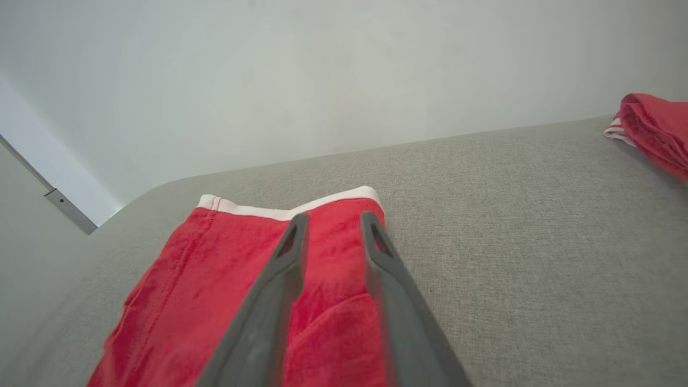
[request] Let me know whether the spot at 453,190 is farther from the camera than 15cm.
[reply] yes
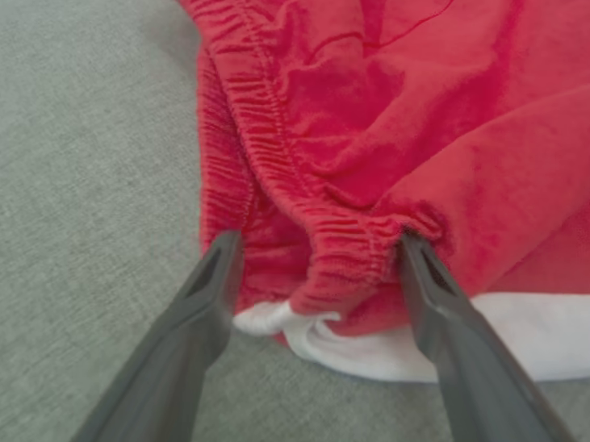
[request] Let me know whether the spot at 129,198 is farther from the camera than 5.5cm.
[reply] yes
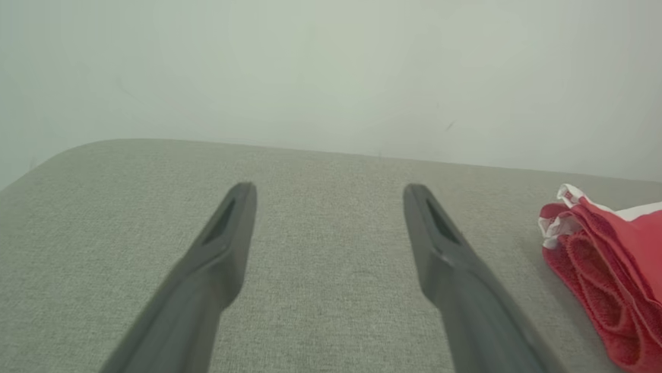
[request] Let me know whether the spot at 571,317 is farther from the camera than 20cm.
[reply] yes
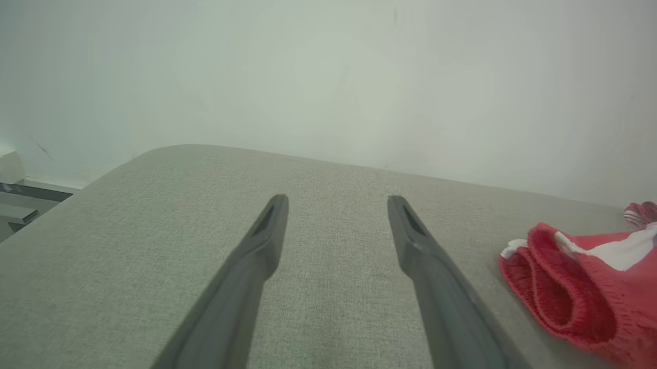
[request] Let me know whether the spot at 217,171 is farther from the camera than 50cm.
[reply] no
